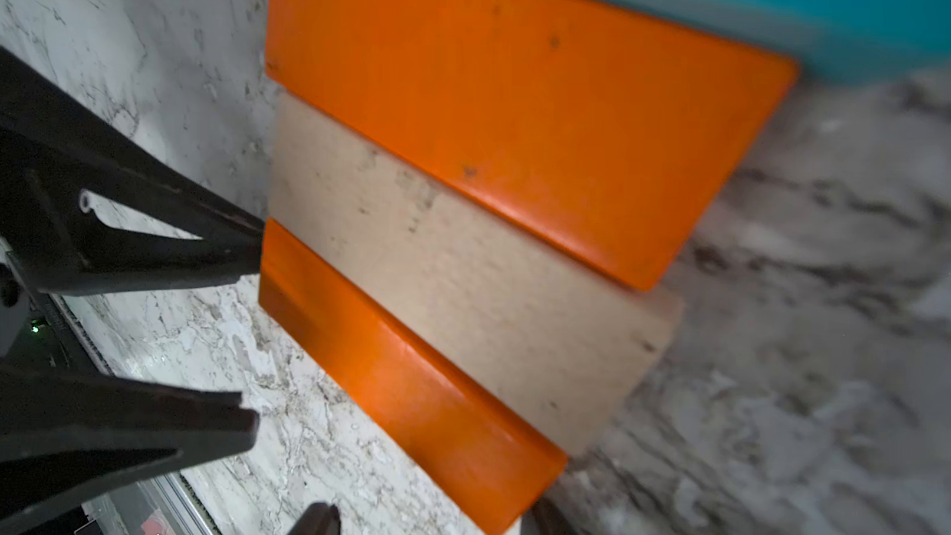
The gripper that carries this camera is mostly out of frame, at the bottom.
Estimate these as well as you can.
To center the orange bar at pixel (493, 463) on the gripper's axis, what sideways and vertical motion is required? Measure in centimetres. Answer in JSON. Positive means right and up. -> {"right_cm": 1.4, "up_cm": 2.7}
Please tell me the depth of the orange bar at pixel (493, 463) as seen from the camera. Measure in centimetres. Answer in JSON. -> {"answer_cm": 7.7}
